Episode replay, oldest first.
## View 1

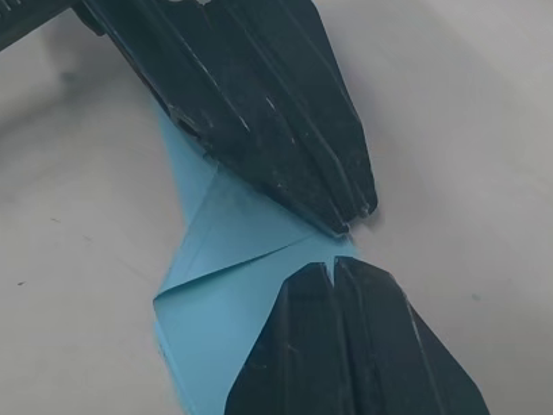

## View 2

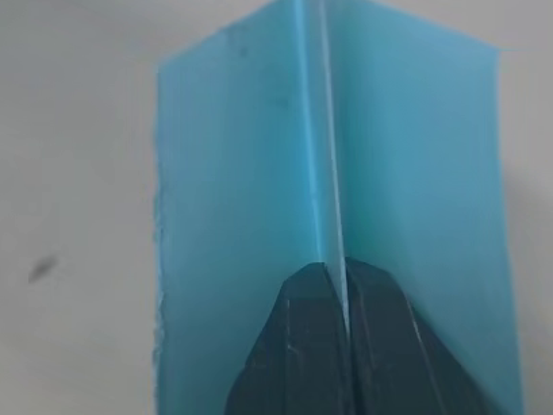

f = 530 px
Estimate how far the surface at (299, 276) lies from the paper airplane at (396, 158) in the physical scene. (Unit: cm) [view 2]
3.5

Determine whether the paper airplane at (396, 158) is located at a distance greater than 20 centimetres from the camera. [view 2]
no

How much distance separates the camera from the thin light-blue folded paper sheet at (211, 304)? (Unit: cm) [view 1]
10.1

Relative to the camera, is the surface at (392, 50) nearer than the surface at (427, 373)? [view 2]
no

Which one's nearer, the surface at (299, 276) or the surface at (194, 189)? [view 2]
surface at (299, 276)

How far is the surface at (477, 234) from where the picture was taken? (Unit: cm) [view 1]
10.8

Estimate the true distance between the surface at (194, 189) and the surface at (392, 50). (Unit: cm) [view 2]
5.3

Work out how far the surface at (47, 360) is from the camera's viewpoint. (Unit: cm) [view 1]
10.1

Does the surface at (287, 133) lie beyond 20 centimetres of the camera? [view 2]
no

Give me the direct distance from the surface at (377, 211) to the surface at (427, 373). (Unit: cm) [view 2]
4.0

